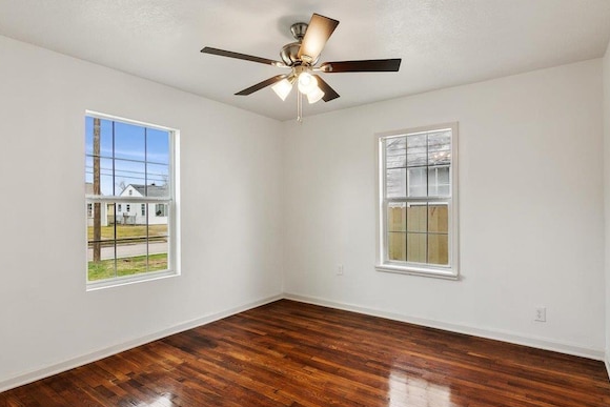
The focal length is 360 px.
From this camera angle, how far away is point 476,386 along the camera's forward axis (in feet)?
8.51

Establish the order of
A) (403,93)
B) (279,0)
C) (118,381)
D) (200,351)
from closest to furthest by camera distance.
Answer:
(279,0) → (118,381) → (200,351) → (403,93)

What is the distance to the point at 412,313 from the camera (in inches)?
159

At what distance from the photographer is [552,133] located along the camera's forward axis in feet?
10.6

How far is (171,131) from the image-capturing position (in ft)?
12.8

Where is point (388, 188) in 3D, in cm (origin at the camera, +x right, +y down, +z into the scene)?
(100, -18, 433)

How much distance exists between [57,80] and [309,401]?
3.14 m

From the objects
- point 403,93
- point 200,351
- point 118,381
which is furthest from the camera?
point 403,93

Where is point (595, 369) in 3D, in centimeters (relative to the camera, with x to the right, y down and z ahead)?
(230, 132, 283)

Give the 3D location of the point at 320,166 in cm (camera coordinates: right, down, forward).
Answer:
(20, -49, 482)

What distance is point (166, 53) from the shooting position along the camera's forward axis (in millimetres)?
2953

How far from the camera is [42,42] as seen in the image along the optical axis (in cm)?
277

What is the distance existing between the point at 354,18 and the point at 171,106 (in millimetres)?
2219

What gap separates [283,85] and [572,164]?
8.53 feet

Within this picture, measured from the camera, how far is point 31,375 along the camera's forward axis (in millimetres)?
2726

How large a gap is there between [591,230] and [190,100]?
4.05 metres

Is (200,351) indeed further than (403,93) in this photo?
No

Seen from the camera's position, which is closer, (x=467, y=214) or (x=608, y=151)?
(x=608, y=151)

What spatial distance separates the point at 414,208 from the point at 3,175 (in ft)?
12.4

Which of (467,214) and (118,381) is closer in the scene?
(118,381)

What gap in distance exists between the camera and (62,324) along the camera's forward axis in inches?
116

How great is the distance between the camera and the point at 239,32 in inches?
103

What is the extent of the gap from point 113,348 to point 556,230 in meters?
4.12
